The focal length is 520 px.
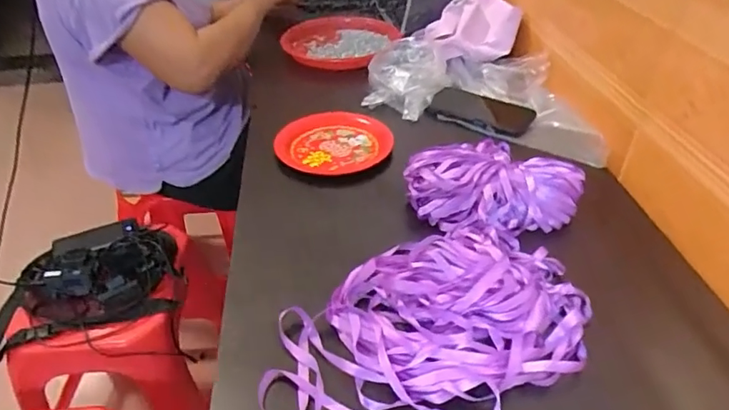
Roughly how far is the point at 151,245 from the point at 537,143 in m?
0.699

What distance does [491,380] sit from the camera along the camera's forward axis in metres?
0.435

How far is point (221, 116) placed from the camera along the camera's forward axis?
3.545 ft

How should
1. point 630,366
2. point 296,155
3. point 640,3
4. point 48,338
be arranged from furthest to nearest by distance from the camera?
point 640,3, point 48,338, point 296,155, point 630,366

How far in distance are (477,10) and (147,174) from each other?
0.771 metres

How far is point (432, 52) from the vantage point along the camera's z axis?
2.898ft

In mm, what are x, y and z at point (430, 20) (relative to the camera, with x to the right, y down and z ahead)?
(140, -393, 1110)

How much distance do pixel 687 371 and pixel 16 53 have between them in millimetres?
2789

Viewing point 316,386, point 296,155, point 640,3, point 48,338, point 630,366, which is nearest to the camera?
point 316,386

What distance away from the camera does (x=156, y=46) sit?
97.3 cm

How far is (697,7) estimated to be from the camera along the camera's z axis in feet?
1.817

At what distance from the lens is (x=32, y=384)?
90.7 cm

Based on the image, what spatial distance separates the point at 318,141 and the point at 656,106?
45.4 cm

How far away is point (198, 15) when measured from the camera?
119.4cm

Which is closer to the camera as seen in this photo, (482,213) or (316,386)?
(316,386)

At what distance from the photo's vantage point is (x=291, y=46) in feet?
3.821

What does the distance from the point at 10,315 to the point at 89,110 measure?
431mm

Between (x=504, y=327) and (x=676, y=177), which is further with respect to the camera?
(x=676, y=177)

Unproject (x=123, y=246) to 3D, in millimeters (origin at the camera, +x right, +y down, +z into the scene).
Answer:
(-450, 77, 974)

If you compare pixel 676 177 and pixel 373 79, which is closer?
pixel 676 177

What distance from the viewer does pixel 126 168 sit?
1.153 metres

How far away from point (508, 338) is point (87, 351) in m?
0.729

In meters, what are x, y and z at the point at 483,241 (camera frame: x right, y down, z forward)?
(0.128, 0.039, 0.563)
